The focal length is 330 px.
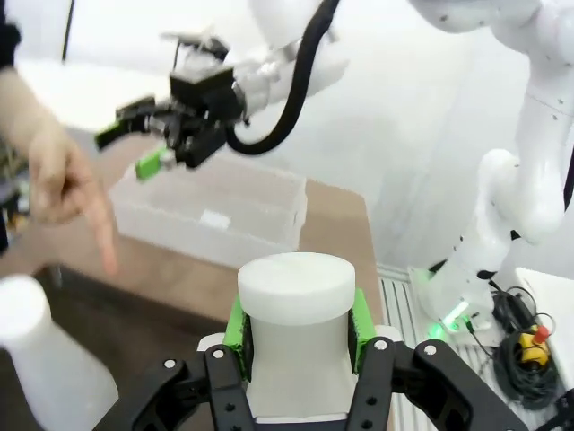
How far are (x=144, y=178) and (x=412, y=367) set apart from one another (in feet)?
0.940

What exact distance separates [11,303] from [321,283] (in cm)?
20.3

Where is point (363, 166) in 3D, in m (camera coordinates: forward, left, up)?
(1.452, -0.352, 0.244)

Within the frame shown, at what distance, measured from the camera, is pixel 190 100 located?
34.7cm

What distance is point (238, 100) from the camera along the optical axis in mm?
384

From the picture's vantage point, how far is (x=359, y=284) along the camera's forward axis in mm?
533

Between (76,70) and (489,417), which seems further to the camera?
(76,70)

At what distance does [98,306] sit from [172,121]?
25.1 centimetres

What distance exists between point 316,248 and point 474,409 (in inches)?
20.33

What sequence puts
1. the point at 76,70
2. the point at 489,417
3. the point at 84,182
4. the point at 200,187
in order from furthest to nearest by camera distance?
the point at 76,70
the point at 200,187
the point at 84,182
the point at 489,417

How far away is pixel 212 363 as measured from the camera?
0.094 meters

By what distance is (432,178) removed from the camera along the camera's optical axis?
141.2 centimetres

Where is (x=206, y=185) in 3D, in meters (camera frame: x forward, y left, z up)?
(0.624, 0.157, 0.067)

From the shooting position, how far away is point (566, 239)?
4.032ft

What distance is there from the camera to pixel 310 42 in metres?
0.321

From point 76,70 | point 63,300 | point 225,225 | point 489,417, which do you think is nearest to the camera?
point 489,417

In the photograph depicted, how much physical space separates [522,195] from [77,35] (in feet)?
6.267

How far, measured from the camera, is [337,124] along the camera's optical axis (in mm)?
1353

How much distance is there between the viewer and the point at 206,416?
0.977 ft

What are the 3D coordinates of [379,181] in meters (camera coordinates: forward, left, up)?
(1.481, -0.437, 0.178)

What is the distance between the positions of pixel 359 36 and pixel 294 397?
1.320 m

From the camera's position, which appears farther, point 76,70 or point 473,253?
point 76,70

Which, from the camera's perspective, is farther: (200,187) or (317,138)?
(317,138)
